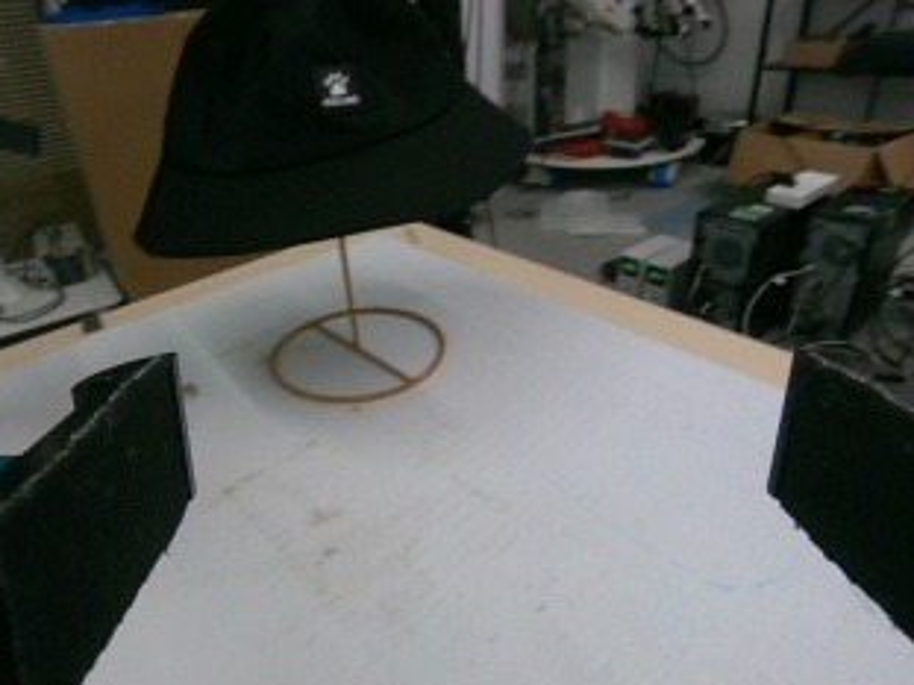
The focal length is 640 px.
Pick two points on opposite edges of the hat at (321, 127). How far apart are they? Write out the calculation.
Physical size ~ 25.5 cm
Edge pixels: (166, 127), (521, 127)
Apparent size = 521 - 166 = 355 px
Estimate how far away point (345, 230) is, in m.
0.394
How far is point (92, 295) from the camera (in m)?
2.186
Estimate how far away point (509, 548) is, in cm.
37.6
